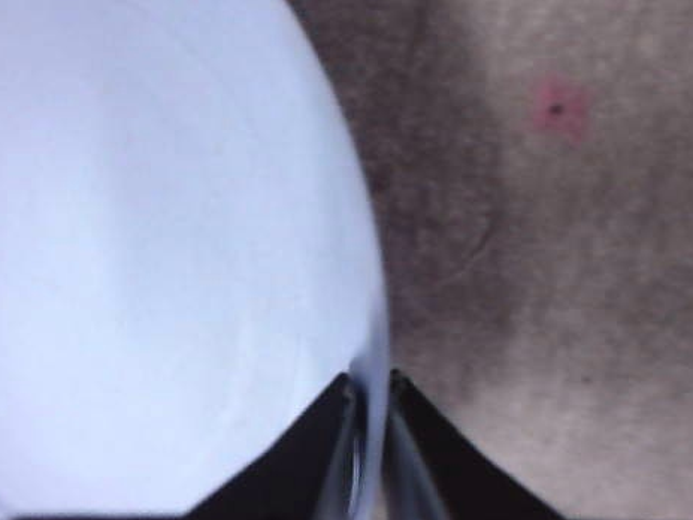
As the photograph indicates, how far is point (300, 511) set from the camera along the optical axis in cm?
8.2

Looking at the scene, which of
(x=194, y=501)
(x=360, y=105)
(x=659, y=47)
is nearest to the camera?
(x=659, y=47)

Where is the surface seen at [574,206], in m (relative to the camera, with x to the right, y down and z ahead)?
(0.045, -0.010, 0.131)

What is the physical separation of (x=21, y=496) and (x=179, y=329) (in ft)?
0.226

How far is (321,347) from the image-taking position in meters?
0.148

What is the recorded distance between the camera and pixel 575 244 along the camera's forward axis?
0.132 meters

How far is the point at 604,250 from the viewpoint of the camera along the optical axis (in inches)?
5.13

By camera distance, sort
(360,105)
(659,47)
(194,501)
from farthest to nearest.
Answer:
(194,501), (360,105), (659,47)

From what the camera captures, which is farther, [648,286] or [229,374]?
[229,374]

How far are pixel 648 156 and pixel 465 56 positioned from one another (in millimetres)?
40

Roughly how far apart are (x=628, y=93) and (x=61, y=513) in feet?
0.555

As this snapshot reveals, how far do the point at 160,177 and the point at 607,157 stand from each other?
0.315ft

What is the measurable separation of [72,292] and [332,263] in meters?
0.069

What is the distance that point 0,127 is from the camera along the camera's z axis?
0.547ft

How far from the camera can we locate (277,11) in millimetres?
144

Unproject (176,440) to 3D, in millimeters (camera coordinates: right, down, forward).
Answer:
(-41, 43, 165)

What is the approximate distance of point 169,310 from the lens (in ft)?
0.528

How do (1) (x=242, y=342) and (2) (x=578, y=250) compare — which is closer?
(2) (x=578, y=250)

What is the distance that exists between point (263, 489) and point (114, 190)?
97 mm

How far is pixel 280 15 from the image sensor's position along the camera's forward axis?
0.144 metres

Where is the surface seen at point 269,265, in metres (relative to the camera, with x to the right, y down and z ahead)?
(-0.017, 0.001, 0.150)

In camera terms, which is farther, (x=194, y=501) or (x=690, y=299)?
(x=194, y=501)

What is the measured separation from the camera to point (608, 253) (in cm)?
13.0
